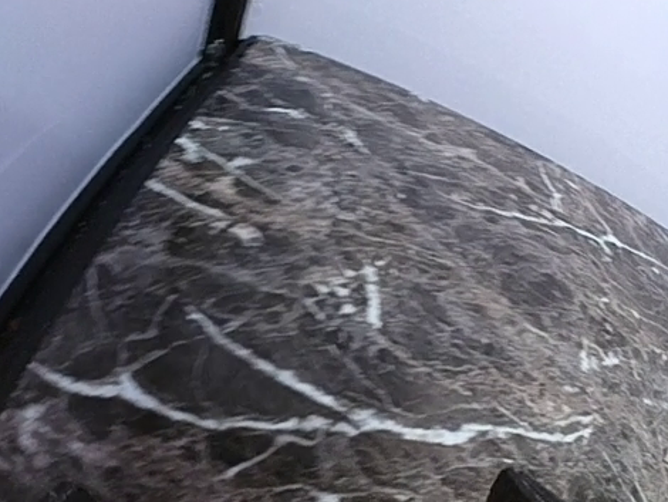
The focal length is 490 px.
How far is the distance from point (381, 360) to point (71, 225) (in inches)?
6.63

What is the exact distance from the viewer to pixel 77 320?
18.0 centimetres

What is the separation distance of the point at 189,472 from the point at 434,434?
0.108 metres

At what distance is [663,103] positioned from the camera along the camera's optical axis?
0.410 m

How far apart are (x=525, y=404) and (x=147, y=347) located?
189 millimetres

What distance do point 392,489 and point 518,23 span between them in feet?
1.303

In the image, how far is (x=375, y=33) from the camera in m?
0.426

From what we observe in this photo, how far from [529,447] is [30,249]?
0.280 meters

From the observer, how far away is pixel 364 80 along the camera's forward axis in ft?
1.339

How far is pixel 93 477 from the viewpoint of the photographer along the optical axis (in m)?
0.144

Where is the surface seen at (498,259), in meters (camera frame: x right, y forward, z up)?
(0.107, 0.307, -0.005)

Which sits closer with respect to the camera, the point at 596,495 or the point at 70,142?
the point at 596,495

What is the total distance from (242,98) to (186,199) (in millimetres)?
113

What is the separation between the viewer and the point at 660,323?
13.32 inches

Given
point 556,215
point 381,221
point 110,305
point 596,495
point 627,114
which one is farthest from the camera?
point 627,114

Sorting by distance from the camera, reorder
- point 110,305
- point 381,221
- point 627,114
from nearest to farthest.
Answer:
point 110,305
point 381,221
point 627,114

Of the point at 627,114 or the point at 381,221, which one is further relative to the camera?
the point at 627,114

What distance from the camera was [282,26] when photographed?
43.4 cm

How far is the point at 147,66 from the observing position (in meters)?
0.315

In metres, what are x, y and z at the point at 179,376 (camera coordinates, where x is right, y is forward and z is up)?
(-0.061, 0.183, -0.050)

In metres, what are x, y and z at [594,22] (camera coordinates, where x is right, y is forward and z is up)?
(0.246, 0.376, 0.209)

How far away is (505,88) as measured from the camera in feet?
1.444
